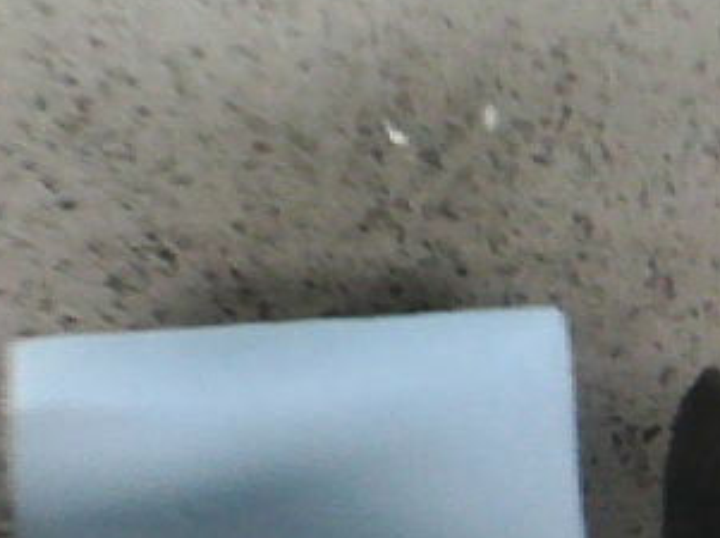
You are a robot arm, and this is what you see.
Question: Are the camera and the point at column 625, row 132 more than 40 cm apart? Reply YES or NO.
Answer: NO.

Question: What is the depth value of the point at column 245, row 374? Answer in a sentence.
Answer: The depth is 12.3 cm.

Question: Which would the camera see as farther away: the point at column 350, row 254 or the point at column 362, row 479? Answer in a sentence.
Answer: The point at column 350, row 254 is farther.

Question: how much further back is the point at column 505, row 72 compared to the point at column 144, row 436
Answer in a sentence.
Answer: My estimate is 7.2 cm.

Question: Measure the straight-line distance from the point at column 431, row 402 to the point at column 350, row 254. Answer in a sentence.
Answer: I'd say 6.5 cm.

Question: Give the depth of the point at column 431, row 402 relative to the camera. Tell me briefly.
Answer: 12.2 cm or so.

